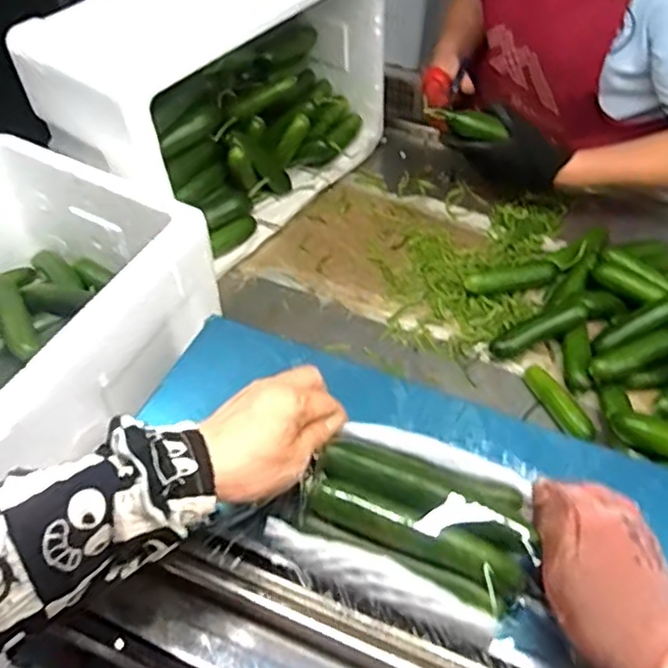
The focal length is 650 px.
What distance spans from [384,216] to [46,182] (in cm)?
44.7

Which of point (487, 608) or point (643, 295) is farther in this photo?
point (643, 295)

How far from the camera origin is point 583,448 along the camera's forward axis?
0.513 m

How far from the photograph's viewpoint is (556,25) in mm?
835

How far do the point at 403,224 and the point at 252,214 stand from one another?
21.6 cm

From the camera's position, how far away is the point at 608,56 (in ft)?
2.611

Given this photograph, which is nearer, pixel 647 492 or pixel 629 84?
pixel 647 492

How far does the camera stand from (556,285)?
0.846 meters

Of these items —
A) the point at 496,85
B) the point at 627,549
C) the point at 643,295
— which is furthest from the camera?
the point at 496,85

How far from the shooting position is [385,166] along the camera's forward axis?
1.042 metres

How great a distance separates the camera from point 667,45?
2.556ft

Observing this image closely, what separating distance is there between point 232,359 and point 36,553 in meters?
0.246

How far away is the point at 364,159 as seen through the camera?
3.322 feet

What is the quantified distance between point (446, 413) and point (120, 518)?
10.69 inches

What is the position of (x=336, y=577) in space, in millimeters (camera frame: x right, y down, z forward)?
(2, 154, 419)

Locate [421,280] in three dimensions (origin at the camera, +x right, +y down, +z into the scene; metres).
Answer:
(0.116, -0.071, 0.866)

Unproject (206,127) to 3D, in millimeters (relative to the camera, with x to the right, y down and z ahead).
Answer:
(-159, -258, 815)

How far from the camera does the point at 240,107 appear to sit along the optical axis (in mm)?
854

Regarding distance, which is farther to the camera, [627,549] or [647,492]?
[647,492]

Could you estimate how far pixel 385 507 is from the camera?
41.7 cm

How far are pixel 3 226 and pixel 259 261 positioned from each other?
30.9 centimetres

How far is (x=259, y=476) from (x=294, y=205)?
1.948ft

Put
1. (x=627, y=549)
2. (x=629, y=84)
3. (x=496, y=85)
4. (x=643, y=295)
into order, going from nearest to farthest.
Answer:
(x=627, y=549) < (x=643, y=295) < (x=629, y=84) < (x=496, y=85)
